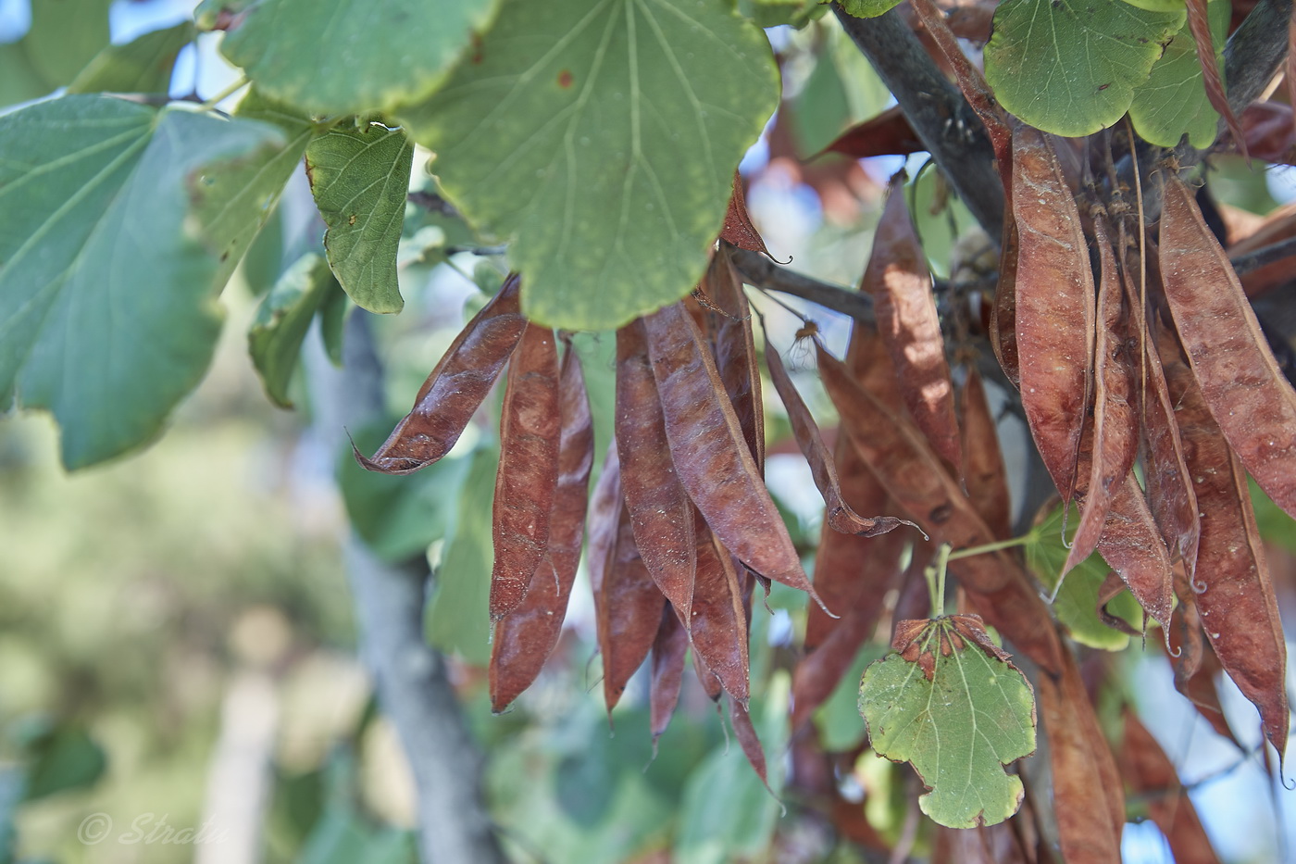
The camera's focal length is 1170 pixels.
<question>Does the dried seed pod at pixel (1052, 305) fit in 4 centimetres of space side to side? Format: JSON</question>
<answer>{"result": true}</answer>
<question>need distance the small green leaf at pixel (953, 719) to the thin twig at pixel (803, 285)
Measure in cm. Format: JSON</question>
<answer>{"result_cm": 11.7}</answer>
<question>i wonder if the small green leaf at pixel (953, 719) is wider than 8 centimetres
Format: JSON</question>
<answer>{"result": false}</answer>
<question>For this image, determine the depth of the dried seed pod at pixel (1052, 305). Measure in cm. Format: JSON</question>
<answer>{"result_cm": 24.4}</answer>
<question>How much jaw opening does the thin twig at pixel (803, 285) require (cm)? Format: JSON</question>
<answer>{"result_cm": 0.6}</answer>
